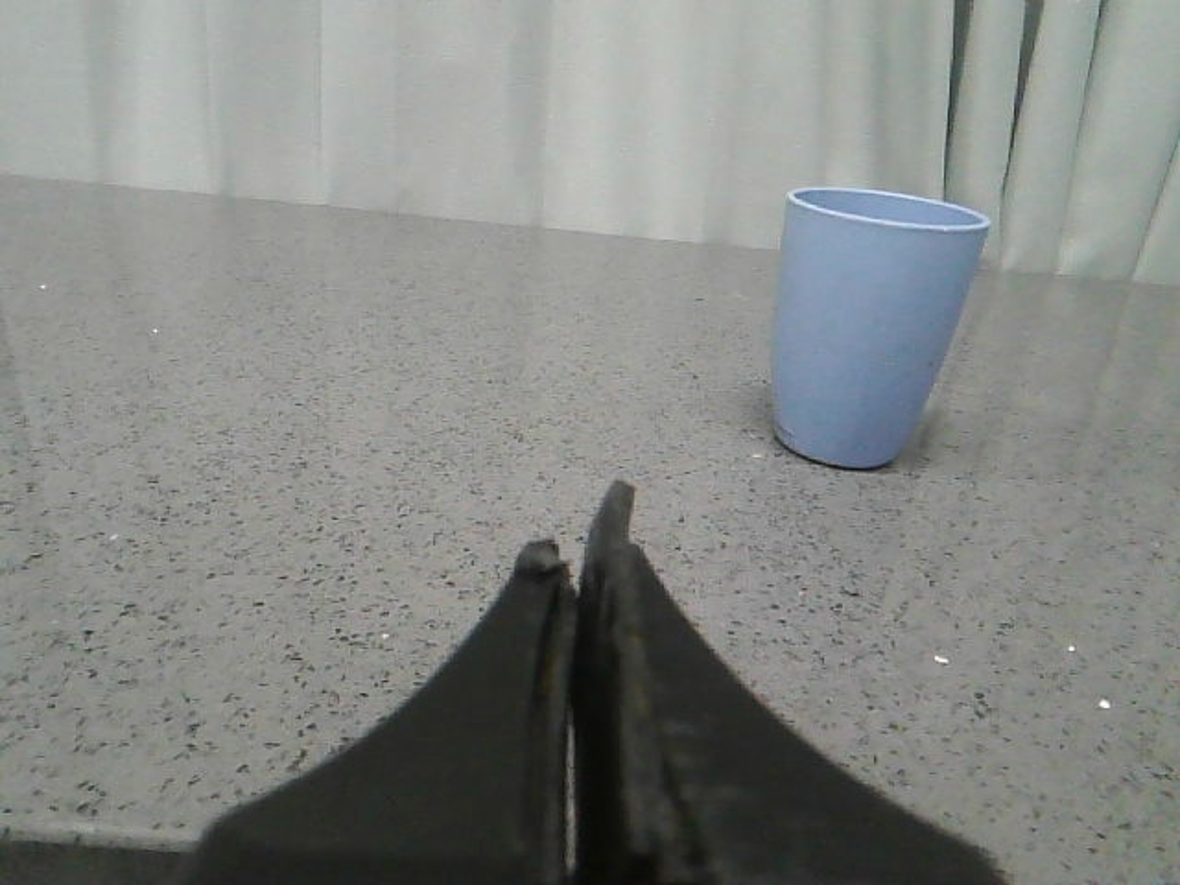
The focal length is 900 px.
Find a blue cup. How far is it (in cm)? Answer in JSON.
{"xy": [878, 266], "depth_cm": 33.4}
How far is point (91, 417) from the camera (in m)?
0.363
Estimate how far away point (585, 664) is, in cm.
10.6
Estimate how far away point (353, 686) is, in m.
0.232
